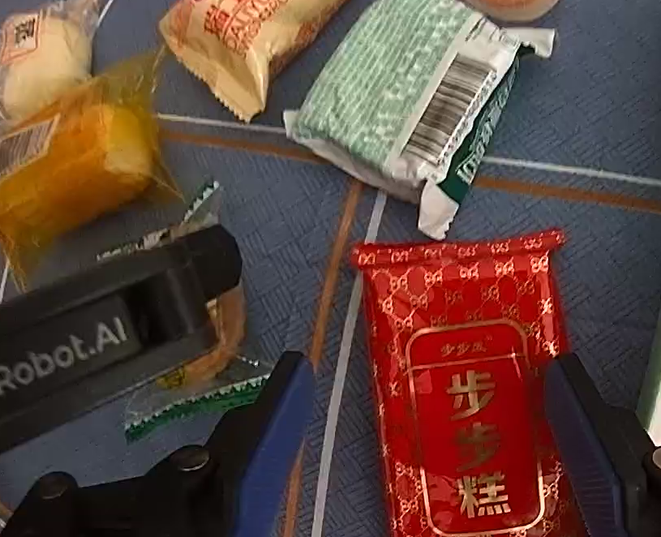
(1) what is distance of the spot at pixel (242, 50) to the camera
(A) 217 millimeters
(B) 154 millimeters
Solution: B
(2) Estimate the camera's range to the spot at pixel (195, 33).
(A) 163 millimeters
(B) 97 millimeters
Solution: A
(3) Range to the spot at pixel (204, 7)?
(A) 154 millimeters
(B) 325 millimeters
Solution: A
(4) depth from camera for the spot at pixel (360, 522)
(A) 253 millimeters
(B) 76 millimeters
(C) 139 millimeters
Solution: C
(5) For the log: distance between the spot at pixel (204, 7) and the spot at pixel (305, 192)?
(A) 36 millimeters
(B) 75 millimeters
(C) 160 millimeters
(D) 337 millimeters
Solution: B
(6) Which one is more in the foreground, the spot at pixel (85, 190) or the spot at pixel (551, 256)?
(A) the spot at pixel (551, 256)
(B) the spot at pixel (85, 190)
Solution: A
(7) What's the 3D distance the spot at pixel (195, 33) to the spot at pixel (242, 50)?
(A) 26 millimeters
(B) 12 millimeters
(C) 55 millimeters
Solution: A
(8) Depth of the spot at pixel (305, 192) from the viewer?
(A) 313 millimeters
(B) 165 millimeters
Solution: B
